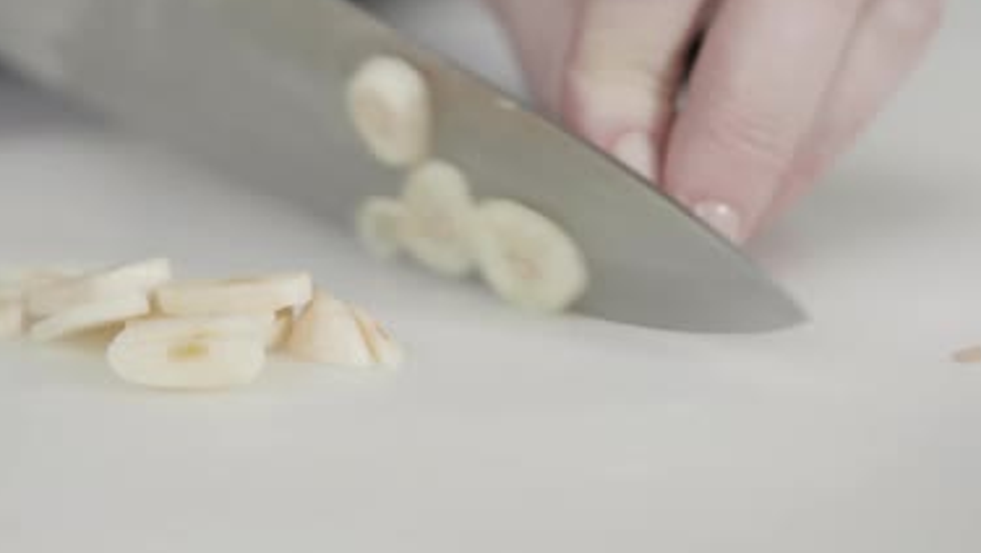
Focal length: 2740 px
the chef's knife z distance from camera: 48.6 centimetres
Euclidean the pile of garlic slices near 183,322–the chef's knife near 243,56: 7.7 centimetres
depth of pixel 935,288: 46.5 centimetres
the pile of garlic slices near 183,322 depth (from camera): 42.2 centimetres
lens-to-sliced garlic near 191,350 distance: 42.0 centimetres
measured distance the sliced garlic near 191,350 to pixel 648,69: 9.3 centimetres
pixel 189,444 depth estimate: 40.9 centimetres
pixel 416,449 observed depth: 41.1 centimetres
